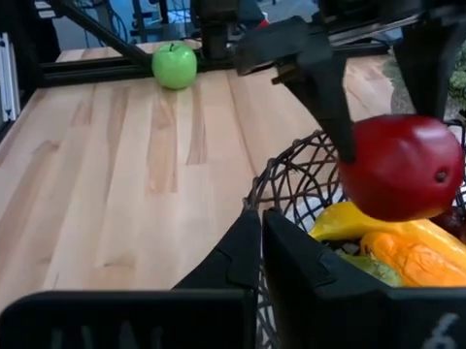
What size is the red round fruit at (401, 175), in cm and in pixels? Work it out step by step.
Actual size ≈ 7.1 cm
Edges: (401, 115), (401, 220)
Apparent size = 220 − 115 = 105 px
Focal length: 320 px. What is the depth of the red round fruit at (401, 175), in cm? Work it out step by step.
Distance = focal length × actual size ÷ apparent size = 320 × 7.1 ÷ 105 = 21.6 cm
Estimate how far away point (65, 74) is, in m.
0.622
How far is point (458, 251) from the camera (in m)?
0.253
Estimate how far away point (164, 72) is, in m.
0.554
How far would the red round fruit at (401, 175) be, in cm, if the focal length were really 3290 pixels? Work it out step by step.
Distance = focal length × actual size ÷ apparent size = 3290 × 7.1 ÷ 105 = 222.5 cm
